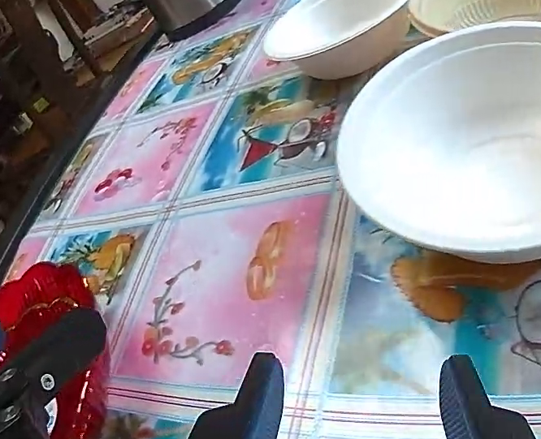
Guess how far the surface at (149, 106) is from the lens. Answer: Estimated at 21.2 inches.
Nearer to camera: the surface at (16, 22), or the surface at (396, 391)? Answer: The surface at (396, 391), it seems.
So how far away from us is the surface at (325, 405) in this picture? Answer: Roughly 8.4 inches.
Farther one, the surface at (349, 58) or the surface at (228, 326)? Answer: I think the surface at (349, 58).
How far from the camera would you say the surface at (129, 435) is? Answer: 10.2 inches.
